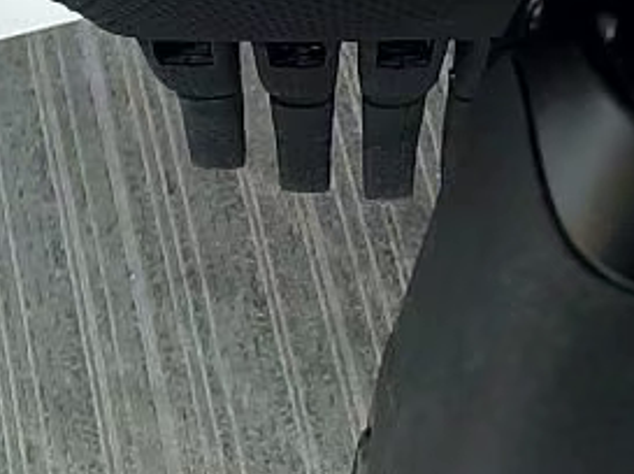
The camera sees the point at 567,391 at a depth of 0.062m.
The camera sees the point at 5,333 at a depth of 0.601m.
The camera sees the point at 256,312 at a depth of 0.580m.
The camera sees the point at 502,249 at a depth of 0.061m.
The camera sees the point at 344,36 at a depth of 0.083m.
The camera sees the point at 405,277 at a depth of 0.572m.
